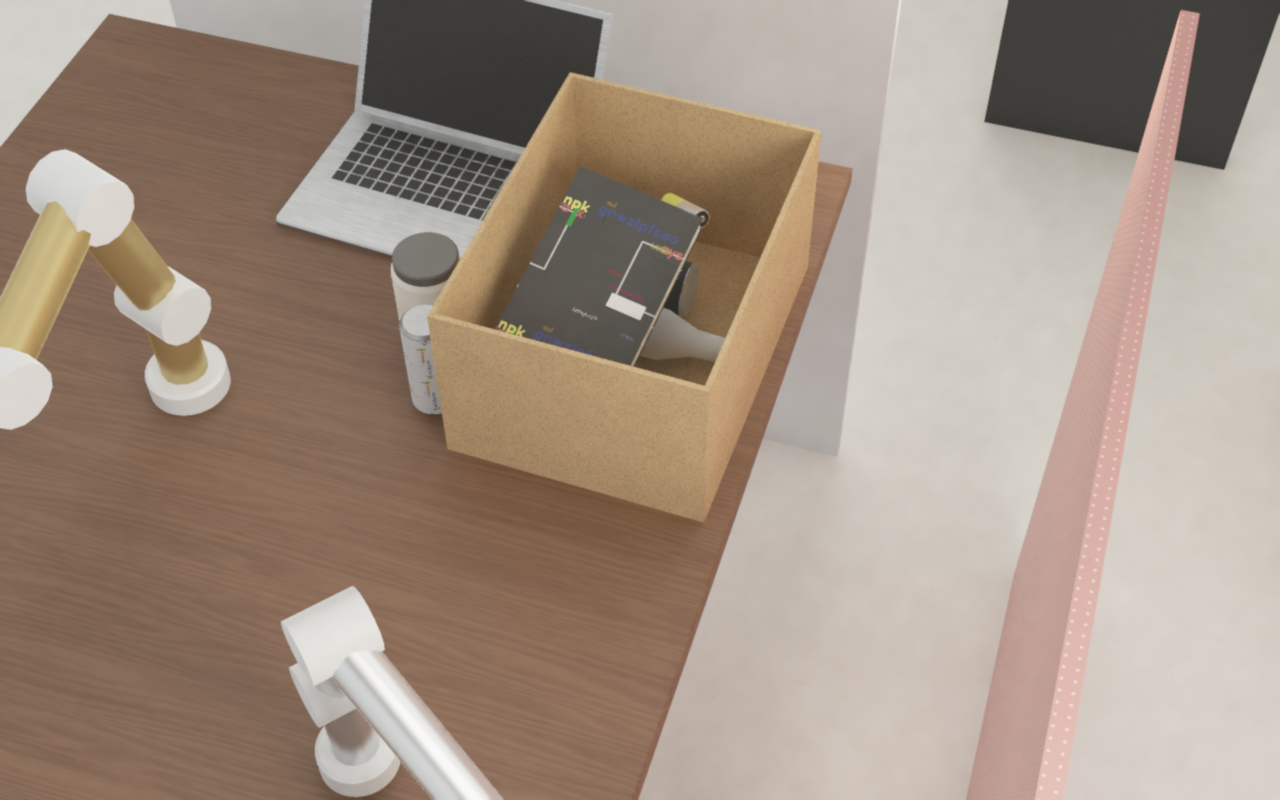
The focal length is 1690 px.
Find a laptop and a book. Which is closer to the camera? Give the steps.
Laptop: pixel (442, 116), depth ≈ 218.3 cm
Book: pixel (602, 270), depth ≈ 183.5 cm
Comparison: 183.5 < 218.3
Answer: book
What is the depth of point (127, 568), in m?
1.782
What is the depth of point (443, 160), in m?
2.158
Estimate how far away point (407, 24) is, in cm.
215.4
